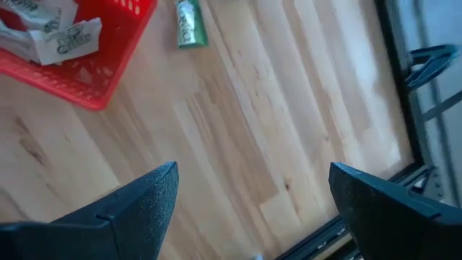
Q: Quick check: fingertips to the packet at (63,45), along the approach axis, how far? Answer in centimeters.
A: 13.5 cm
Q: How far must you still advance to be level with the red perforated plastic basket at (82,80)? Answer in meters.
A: 0.138 m
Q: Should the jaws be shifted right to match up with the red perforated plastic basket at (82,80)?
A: No
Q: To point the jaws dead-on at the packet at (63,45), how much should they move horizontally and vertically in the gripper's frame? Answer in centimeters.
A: Left 17.1 cm and up 5.4 cm
